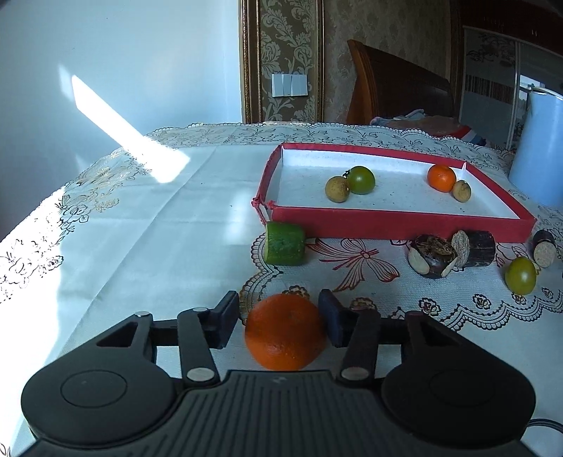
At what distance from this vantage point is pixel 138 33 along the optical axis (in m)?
0.540

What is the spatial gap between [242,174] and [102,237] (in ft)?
0.664

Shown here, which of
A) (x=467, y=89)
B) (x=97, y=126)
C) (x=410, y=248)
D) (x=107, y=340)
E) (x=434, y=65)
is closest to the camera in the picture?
(x=107, y=340)

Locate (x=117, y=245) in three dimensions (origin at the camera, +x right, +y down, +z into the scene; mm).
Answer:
(-156, 11, 223)

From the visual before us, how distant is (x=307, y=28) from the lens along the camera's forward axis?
0.810 m

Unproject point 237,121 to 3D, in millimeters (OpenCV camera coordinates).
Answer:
(-141, -395, 857)

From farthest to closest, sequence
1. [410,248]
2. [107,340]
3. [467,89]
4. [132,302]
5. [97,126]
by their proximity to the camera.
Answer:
[467,89] > [97,126] > [410,248] > [132,302] > [107,340]

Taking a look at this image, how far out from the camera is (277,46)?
783mm

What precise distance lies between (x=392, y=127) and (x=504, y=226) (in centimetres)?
103.0

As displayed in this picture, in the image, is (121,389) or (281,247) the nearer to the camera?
(121,389)

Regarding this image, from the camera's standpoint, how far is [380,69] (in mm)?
1120

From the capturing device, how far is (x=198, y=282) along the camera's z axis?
0.619ft

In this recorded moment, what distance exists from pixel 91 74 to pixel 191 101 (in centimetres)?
36.2

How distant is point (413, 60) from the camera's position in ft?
4.782

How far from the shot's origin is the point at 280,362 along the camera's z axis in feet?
0.364

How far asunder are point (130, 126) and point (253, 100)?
1.393ft

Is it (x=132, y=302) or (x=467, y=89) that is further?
(x=467, y=89)

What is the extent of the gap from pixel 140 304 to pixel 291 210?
135 mm

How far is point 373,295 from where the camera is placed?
0.177m

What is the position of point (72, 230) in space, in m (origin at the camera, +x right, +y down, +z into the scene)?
(-0.247, -0.005, 0.247)

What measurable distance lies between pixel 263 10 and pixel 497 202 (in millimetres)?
907

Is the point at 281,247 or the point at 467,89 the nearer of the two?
the point at 281,247

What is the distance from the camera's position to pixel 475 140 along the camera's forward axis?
56.79 inches
